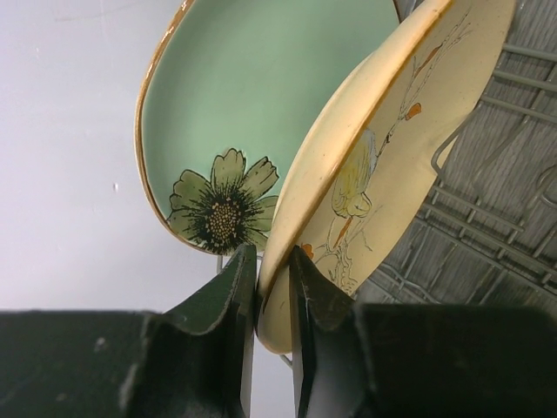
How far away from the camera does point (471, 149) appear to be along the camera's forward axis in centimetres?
23.6

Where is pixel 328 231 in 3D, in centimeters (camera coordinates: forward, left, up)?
(19.0, -2.7, -1.1)

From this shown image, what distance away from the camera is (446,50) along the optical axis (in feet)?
0.535

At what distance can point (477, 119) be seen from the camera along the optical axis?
227mm

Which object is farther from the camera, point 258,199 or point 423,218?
point 423,218

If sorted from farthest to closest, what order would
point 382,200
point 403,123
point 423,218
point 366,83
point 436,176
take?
1. point 423,218
2. point 436,176
3. point 382,200
4. point 403,123
5. point 366,83

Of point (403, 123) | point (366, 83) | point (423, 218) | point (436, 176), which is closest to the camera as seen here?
point (366, 83)

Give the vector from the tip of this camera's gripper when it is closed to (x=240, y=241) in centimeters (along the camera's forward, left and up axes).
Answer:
(9.8, 2.5, -0.4)

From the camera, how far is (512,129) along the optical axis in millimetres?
215

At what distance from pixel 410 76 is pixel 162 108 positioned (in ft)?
0.383

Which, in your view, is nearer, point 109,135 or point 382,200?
point 382,200

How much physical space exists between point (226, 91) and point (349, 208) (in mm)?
93

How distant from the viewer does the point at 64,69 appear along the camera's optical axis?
22.0 cm

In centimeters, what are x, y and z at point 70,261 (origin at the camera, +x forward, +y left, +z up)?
(28.8, 17.7, -4.3)

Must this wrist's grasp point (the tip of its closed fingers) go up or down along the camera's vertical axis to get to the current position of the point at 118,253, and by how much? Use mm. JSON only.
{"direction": "down", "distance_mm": 22}

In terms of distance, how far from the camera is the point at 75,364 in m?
0.031

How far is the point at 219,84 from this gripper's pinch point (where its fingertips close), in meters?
0.091

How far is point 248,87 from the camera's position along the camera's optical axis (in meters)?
0.189

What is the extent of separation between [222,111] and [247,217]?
8.6 cm

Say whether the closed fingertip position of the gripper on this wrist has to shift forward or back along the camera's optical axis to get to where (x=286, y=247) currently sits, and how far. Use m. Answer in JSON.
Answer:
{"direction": "back", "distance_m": 0.031}

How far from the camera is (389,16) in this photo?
0.213m

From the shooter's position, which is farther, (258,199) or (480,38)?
(258,199)

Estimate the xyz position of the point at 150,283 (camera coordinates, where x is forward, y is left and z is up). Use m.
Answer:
(0.365, 0.137, -0.078)

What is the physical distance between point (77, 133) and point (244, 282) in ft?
0.697

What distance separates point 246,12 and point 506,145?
18.1cm

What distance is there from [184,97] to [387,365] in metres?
0.160

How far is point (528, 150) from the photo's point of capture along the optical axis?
8.37 inches
